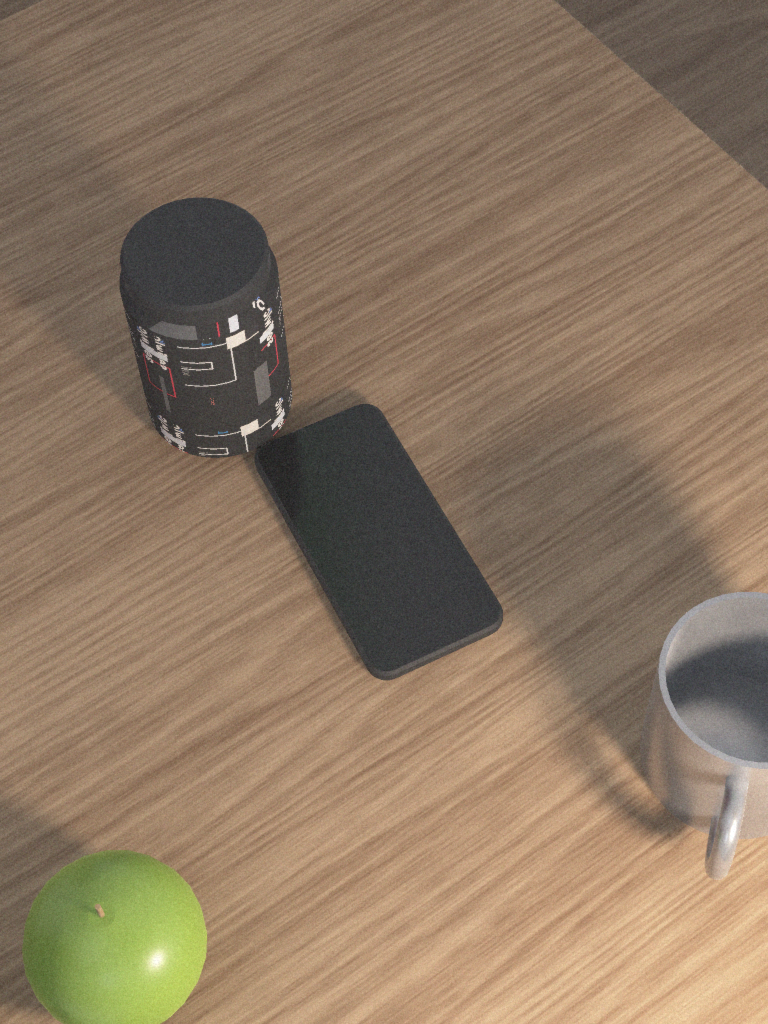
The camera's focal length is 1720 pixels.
<question>distance between the mug at (x=722, y=715) and the phone at (x=378, y=541)?
A: 13cm
B: 20cm</question>
<answer>B</answer>
<question>Camera-to-phone at (x=378, y=541) range?
A: 90cm
B: 35cm
C: 143cm
D: 56cm</question>
<answer>A</answer>
<question>Estimate depth: the jar at (x=207, y=326).
A: 84cm
B: 32cm
C: 52cm</question>
<answer>A</answer>
<question>how far away is pixel (x=458, y=614) from the camera in this shot
A: 87cm
B: 149cm</question>
<answer>A</answer>
<question>How far does the mug at (x=722, y=715) lie from the point of view of this shot?
A: 47cm
B: 26cm
C: 151cm
D: 84cm</question>
<answer>D</answer>
<question>Tell which is farther away: pixel (x=751, y=79) or pixel (x=201, y=305).
A: pixel (x=751, y=79)
B: pixel (x=201, y=305)</question>
<answer>A</answer>
<question>Give me the depth of pixel (x=289, y=410).
A: 181cm
B: 94cm</question>
<answer>B</answer>
<question>How far does the camera sit from pixel (x=556, y=703)?
A: 85cm
B: 141cm</question>
<answer>A</answer>
